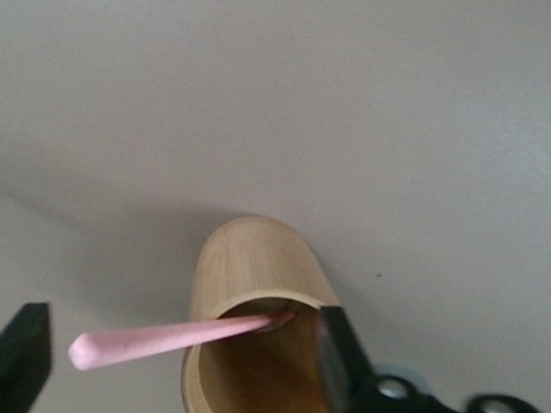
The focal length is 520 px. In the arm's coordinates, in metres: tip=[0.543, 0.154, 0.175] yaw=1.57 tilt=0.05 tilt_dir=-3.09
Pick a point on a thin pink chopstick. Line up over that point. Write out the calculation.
Thin pink chopstick: at (104, 347)
Going straight down, the gripper lands at: (204, 206)
Offset right in the picture ≈ -0.021 m
Offset up in the picture ≈ 0.005 m (as if seen from straight overhead; perspective puts the point's pixel below the landing spot)
Picture right, in the arm's axes = (cos(yaw), sin(yaw)) = (cos(1.57), sin(1.57)) = (0.001, 1.000)
Picture up, in the arm's axes = (-sin(yaw), cos(yaw)) = (-1.000, 0.001)
Move = offset right × picture right + offset up × picture up = -0.021 × (0.001, 1.000) + 0.005 × (-1.000, 0.001) = (-0.005, -0.021) m
Target = tip + move = (0.543, 0.154) + (-0.005, -0.021) = (0.538, 0.133) m
Length of the move = √((-0.005)² + (-0.021)²) = 0.022 m
Lined up already (within 0.02 m)? 0.022 ≥ 0.02, so no
